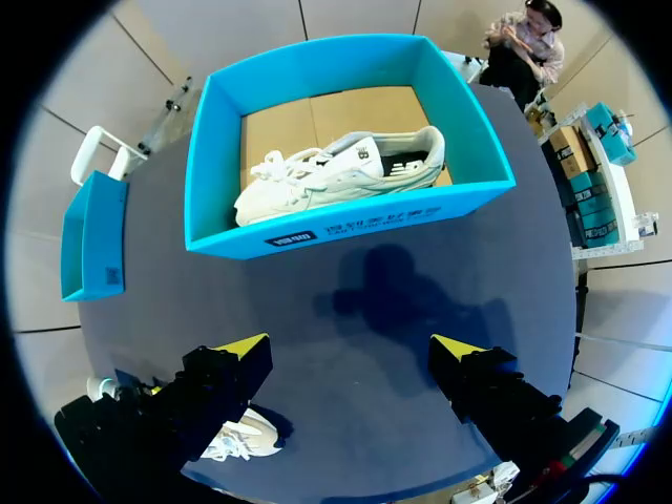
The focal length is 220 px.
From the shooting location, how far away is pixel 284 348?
0.316 m

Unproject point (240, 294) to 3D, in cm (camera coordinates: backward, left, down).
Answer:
(-32.3, 17.8, 5.9)

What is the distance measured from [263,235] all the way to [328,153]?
0.120 metres

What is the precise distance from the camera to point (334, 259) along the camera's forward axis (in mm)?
324

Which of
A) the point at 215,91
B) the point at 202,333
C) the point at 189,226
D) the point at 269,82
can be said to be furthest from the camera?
the point at 202,333

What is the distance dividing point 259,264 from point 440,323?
0.297m

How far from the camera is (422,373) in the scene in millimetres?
309

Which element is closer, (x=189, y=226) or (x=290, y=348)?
(x=189, y=226)

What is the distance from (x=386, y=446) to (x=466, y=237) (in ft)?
1.328

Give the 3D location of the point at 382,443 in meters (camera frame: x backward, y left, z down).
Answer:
(-0.298, -0.059, 0.342)

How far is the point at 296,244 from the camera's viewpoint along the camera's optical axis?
0.292 meters

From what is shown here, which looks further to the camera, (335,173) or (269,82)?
(269,82)

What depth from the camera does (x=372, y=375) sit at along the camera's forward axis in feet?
1.019

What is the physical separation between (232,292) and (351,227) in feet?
0.735

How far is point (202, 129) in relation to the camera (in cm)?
21.3

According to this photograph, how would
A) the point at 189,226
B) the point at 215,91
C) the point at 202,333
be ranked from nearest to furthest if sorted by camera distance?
1. the point at 189,226
2. the point at 215,91
3. the point at 202,333

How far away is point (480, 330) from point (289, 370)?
1.055ft

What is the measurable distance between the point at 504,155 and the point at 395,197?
157 millimetres

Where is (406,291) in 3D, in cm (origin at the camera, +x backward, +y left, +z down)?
(-32.0, -8.3, 4.9)

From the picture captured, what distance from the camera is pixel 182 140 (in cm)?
35.3

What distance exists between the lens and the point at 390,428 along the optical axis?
301 mm

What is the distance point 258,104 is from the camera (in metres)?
0.324

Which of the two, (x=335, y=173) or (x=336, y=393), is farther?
(x=336, y=393)
